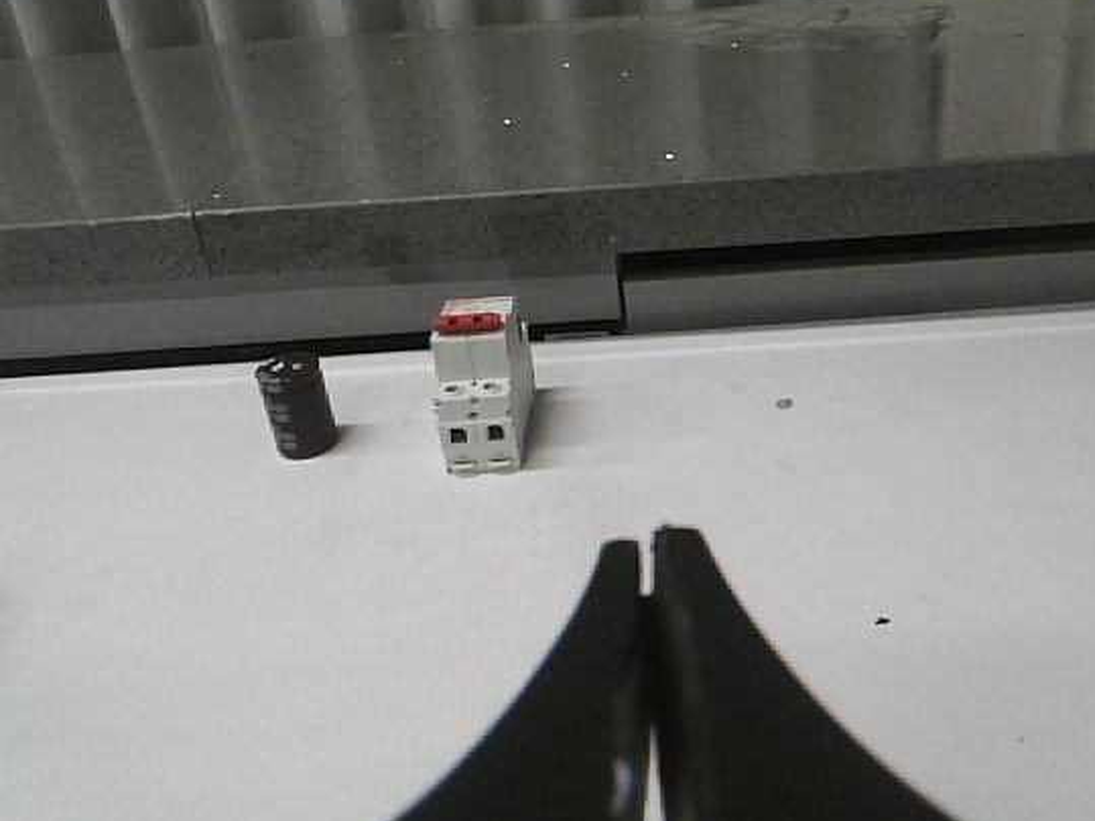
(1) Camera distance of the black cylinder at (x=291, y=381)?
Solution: The depth is 483 mm.
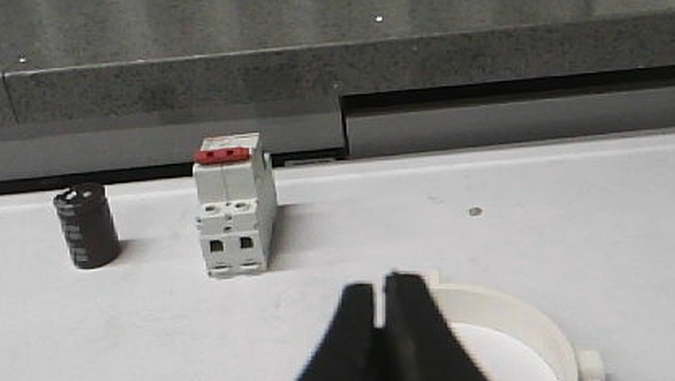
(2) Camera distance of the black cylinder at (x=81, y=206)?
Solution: The depth is 485 mm.
